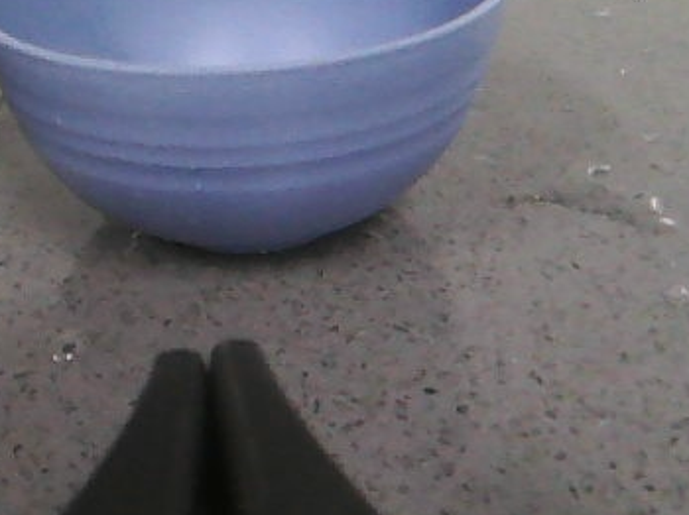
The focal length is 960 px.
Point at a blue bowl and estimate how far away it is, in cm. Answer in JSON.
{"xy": [239, 85], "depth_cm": 21.1}
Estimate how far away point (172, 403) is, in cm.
9.6
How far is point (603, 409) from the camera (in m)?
0.22
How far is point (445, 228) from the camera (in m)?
0.28
